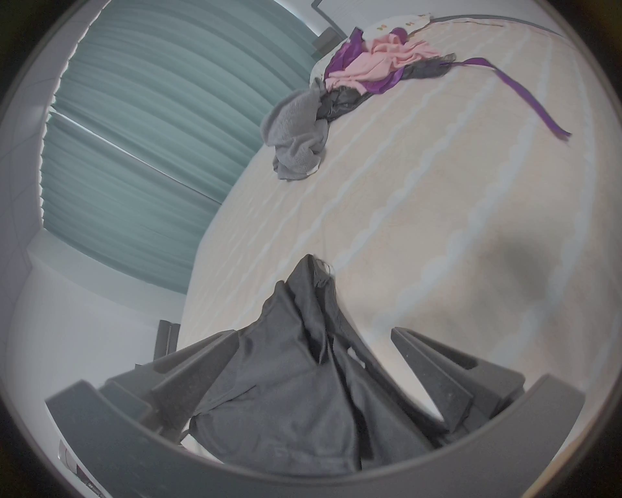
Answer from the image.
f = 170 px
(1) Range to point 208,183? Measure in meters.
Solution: Somewhere near 1.326 meters.
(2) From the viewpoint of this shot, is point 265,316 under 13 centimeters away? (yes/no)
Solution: no
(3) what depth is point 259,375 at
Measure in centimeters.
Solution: 18.8 centimeters or so.
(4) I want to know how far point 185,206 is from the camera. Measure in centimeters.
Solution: Depth: 139.5 centimeters.
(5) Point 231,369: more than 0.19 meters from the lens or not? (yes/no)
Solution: yes
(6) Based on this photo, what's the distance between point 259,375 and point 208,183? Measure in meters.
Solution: ~1.622 meters
